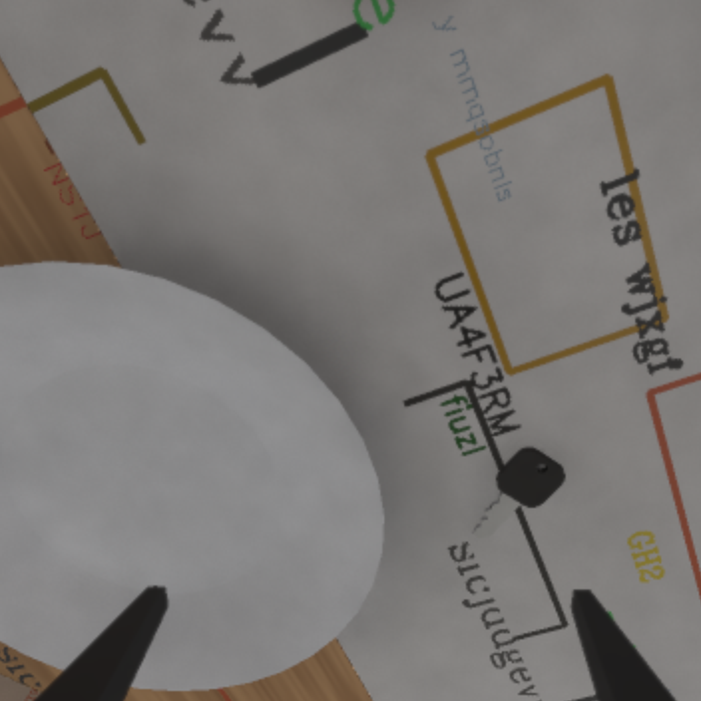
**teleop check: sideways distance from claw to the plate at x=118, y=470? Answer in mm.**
Best guess: 102 mm left.

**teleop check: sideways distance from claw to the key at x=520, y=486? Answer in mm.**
Best guess: 51 mm right.

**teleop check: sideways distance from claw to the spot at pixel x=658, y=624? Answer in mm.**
Best guess: 118 mm right.

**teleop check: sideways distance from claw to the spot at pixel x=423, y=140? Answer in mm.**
Best guess: 14 mm right.

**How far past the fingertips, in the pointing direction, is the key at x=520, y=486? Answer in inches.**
3.3 in ahead.

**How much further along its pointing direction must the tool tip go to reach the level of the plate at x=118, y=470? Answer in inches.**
The plate at x=118, y=470: 3.4 in.

